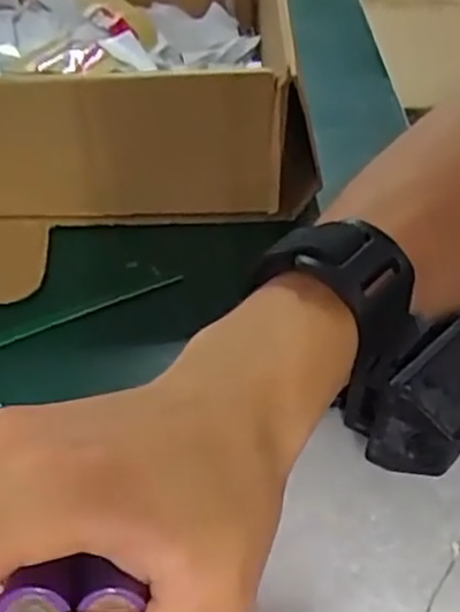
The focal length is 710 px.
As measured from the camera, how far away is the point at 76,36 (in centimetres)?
43.6

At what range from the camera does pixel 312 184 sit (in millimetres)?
357

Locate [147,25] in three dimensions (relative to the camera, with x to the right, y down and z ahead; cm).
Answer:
(-4.7, -15.7, 44.5)

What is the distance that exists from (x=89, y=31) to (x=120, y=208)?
129 mm

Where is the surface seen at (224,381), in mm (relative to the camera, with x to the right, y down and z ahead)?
(-1, 23, 210)

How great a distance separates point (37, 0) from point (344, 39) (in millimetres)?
192

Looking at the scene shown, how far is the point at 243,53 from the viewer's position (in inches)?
17.35

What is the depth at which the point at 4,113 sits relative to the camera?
319 mm

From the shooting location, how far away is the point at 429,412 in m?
0.223

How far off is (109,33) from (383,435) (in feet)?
0.956

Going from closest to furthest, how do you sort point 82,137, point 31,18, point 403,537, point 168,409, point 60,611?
point 60,611 < point 168,409 < point 403,537 < point 82,137 < point 31,18

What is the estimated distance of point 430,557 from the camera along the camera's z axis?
0.227 metres

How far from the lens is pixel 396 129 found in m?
0.465

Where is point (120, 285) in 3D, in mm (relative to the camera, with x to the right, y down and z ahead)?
(-50, -7, 333)

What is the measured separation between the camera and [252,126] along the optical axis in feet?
1.092

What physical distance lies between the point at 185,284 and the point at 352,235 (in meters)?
0.108

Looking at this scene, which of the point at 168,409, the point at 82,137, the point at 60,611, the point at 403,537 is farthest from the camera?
the point at 82,137

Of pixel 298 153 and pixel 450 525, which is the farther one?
pixel 298 153

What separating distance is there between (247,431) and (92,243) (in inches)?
7.32

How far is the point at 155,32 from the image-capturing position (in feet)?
1.465

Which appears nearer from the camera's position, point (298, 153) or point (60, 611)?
point (60, 611)

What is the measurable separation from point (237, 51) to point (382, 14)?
1.067 feet

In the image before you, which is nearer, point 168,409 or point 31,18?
point 168,409
